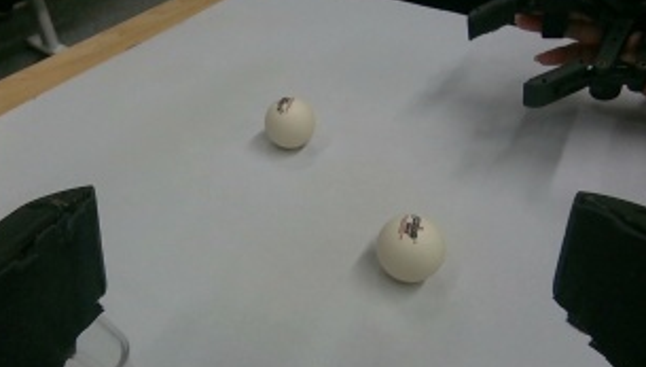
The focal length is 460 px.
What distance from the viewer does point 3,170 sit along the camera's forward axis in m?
0.331

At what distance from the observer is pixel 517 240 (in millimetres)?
316

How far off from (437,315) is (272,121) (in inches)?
7.15

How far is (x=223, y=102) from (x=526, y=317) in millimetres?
295

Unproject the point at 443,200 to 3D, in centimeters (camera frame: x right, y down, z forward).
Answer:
(8.6, 1.2, 34.0)

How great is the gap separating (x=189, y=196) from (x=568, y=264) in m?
0.277

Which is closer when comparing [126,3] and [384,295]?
[384,295]

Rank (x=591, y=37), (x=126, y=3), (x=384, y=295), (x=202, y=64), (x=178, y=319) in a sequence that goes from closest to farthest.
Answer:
(x=178, y=319), (x=384, y=295), (x=591, y=37), (x=202, y=64), (x=126, y=3)

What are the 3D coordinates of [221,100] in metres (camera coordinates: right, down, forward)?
(-0.094, -0.076, 0.418)

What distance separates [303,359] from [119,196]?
179mm

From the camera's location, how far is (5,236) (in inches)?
2.60

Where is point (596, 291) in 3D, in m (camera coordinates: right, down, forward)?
(0.047, 0.019, 0.083)

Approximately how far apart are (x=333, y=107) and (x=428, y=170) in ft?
0.364

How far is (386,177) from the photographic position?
0.354 metres

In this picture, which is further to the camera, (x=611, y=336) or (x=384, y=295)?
(x=384, y=295)

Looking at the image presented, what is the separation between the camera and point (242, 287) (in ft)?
0.893

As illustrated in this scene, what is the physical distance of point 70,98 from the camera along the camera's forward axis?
40.8cm

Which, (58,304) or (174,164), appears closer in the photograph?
(58,304)

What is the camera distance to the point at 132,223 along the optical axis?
0.303 m

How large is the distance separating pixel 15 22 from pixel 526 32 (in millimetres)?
2074

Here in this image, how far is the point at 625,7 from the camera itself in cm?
33.0

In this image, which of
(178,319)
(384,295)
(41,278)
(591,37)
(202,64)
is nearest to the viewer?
(41,278)

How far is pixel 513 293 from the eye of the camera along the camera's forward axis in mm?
284
